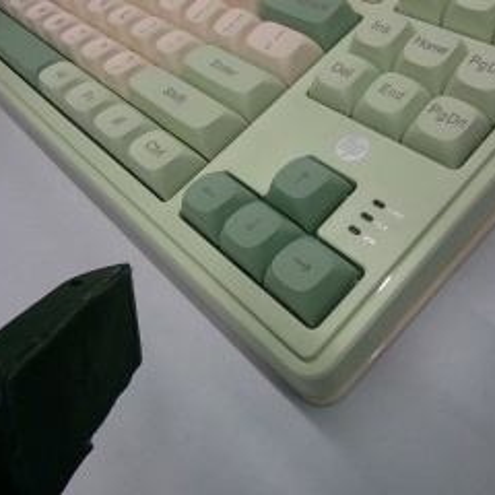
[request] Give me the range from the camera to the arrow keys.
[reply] About 11.4 cm.
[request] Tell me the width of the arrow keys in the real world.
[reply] Around 1.7 cm across.
